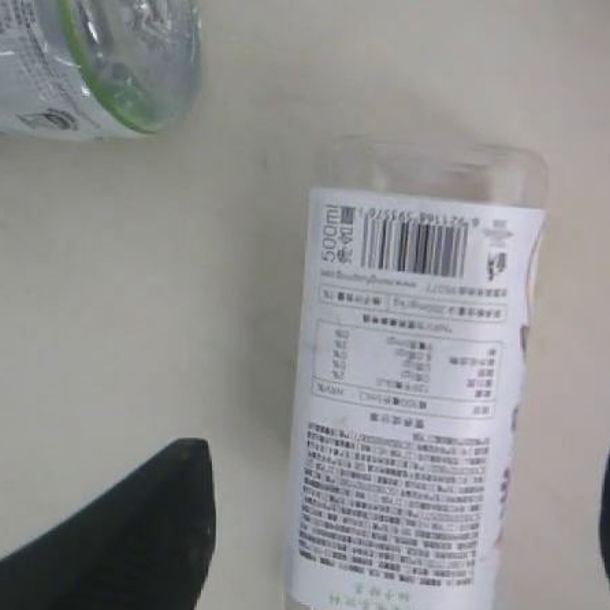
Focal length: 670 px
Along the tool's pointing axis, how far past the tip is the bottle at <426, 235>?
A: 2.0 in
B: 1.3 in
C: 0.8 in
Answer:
A
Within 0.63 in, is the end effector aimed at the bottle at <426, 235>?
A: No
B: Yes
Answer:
A
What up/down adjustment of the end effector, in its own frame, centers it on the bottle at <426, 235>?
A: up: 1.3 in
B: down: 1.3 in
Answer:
A
